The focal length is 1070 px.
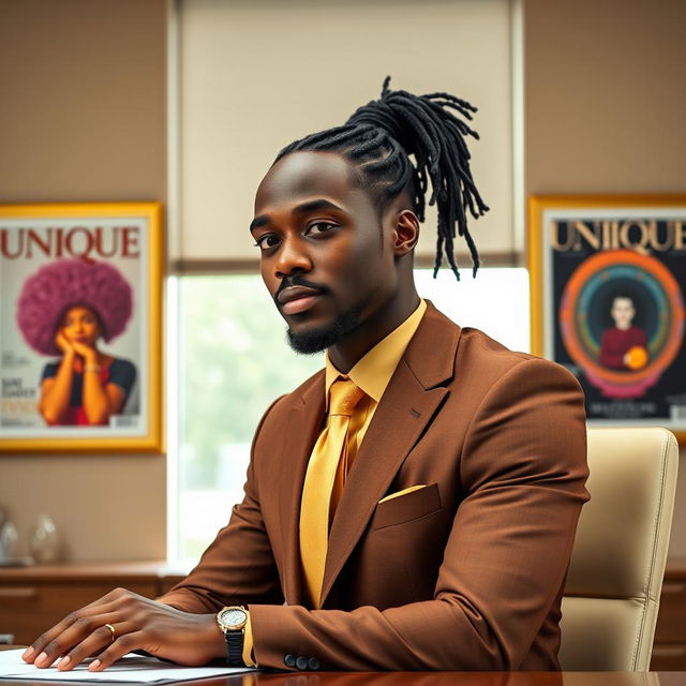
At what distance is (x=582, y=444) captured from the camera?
1594 millimetres

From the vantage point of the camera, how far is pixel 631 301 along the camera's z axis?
178 inches

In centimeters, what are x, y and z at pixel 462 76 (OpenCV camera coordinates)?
(53, -118, 474)

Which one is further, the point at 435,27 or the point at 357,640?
the point at 435,27

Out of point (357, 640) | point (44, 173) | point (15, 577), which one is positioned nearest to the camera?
point (357, 640)

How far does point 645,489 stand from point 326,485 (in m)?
0.55

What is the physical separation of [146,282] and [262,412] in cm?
76

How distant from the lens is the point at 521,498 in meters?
1.51

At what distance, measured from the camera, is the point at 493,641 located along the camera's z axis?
142 cm

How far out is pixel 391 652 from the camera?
1372 millimetres

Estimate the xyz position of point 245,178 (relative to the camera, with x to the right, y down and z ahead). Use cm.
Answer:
(-43, -72, 471)

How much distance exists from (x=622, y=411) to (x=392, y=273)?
2.96 m

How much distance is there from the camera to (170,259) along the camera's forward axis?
15.2ft

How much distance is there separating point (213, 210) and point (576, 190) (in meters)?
1.57

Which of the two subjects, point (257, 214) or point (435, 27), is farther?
point (435, 27)

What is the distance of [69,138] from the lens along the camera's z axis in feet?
15.3

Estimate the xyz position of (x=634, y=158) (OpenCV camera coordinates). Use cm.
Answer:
(124, -79, 458)

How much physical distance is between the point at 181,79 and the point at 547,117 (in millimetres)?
1622

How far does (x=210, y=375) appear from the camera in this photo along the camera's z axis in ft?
15.8

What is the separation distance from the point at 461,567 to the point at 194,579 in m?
0.59

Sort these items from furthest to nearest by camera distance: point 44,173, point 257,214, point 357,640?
1. point 44,173
2. point 257,214
3. point 357,640

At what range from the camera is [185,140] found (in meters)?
4.78
